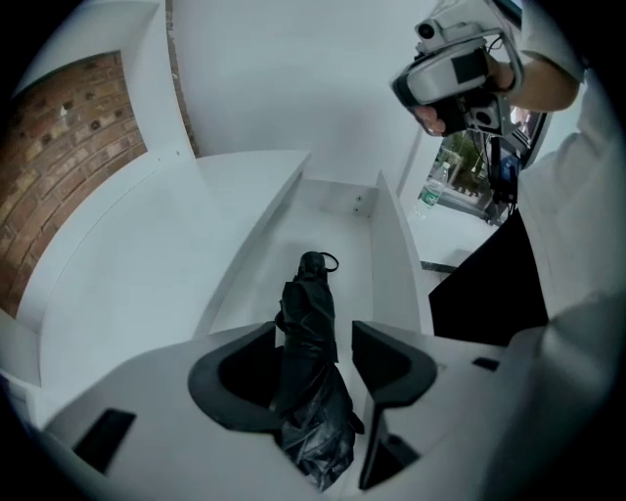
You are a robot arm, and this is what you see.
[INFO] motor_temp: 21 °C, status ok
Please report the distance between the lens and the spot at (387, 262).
7.3 in
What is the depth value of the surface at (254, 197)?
8.0 in
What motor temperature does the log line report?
21 °C
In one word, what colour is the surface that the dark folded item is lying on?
White
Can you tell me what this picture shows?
A gripper with dark jaws is at a folded black umbrella in a white compartment, while a person on the right holds a white and black device.
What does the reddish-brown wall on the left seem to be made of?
It seems to be made of bricks.
